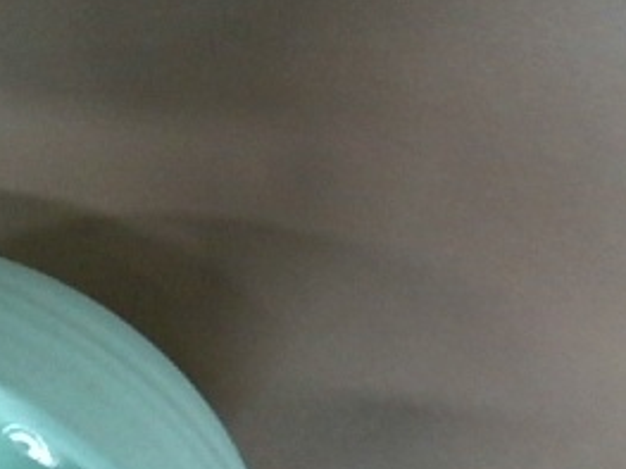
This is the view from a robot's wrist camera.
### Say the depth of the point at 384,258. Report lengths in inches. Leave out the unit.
6.8

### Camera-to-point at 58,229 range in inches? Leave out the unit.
7.1

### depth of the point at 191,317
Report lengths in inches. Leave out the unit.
7.2

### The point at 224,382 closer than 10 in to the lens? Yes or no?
yes

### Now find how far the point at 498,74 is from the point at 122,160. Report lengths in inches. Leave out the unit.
2.7

